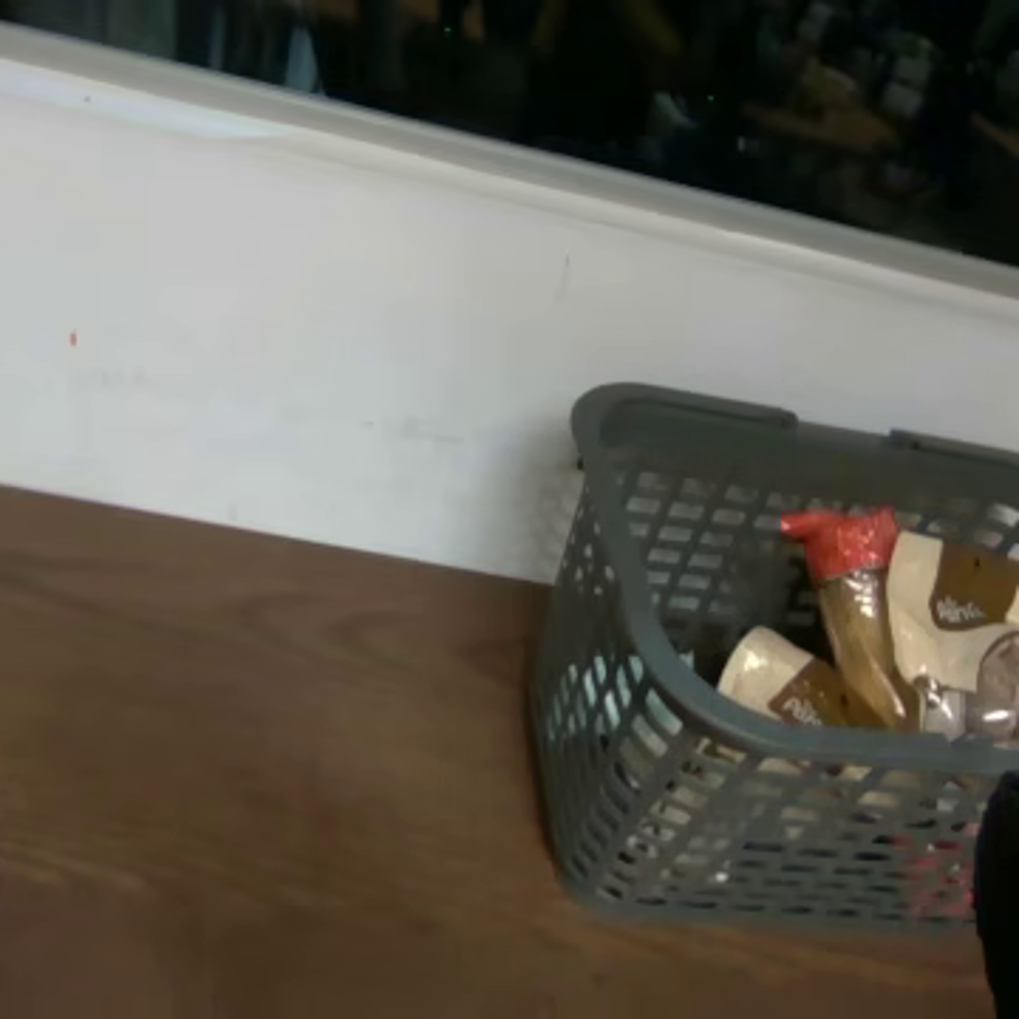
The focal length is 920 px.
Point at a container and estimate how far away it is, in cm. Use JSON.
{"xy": [737, 816], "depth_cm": 51.7}
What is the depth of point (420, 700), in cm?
75.2
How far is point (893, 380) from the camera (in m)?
0.734
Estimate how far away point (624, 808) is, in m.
0.550
